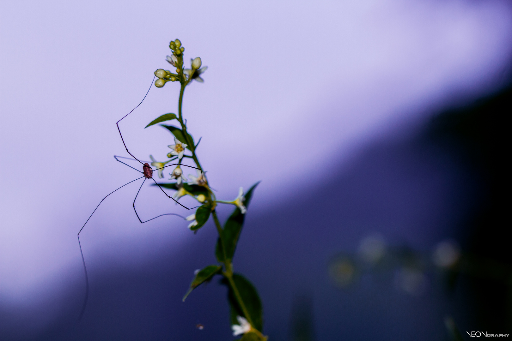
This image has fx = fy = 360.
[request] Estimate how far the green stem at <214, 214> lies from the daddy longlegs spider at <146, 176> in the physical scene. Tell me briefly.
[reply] Approximately 0.052 m.
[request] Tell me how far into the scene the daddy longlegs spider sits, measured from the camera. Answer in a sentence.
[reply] It's roughly 0.150 m from the lens.
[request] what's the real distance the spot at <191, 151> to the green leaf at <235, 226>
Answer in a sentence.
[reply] That's roughly 0.031 m.
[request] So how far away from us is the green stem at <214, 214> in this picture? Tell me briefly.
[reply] Close to 0.111 m.
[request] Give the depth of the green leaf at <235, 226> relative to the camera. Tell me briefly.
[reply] 0.121 m from the camera.
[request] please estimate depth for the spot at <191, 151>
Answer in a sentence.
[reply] The depth is 0.109 m.
